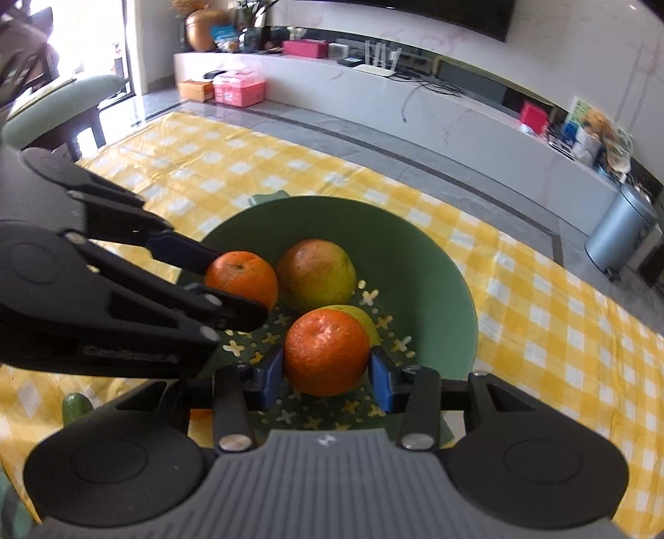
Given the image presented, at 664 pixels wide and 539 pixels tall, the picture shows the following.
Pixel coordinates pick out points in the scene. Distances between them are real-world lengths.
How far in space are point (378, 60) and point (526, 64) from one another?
814 millimetres

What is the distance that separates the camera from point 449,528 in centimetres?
3.3

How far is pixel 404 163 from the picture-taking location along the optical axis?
4.312 ft

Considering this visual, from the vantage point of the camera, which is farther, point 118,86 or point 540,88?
point 540,88

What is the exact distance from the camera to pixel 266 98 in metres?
1.696

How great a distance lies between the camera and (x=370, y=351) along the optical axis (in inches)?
5.45

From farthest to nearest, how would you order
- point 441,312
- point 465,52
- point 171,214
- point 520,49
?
1. point 465,52
2. point 520,49
3. point 171,214
4. point 441,312

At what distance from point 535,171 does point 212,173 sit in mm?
1448

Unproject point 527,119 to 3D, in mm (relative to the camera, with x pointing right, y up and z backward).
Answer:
(1005, 807, -1170)

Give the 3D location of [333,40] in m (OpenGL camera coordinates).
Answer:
(0.037, 1.463, -1.492)

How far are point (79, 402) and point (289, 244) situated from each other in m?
0.219

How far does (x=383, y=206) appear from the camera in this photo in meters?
0.385

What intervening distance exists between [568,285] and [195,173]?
551mm

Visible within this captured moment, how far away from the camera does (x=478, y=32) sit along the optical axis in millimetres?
1021

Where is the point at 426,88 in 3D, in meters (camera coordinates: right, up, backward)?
(0.488, 0.943, -1.269)

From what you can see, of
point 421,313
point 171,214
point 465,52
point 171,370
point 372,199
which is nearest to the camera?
point 171,370

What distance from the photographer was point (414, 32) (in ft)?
4.023

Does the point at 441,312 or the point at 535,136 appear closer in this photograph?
the point at 441,312

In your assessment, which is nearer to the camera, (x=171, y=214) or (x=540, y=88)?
(x=171, y=214)

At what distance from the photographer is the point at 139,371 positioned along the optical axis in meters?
0.078

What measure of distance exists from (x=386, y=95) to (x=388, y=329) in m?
1.472

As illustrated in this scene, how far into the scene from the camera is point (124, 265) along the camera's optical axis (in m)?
0.094

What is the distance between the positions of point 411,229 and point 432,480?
214 mm
